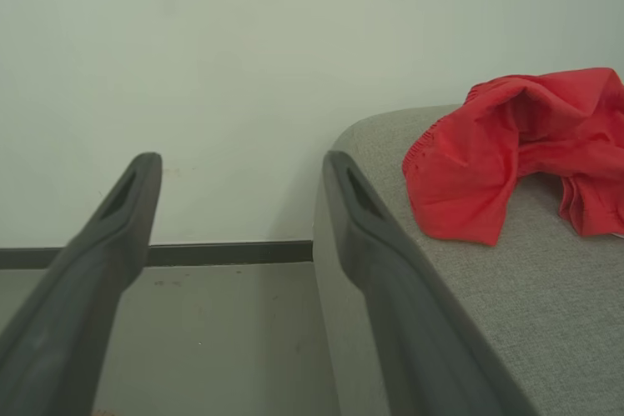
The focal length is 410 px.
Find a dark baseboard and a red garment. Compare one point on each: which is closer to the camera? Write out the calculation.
Dark baseboard: pixel (285, 252), depth: about 74.3 cm
Red garment: pixel (548, 122), depth: about 29.1 cm
Compare the depths: 29.1 < 74.3
Answer: red garment
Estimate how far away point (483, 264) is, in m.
0.293
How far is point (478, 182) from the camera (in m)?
0.303
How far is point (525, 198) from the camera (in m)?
0.333
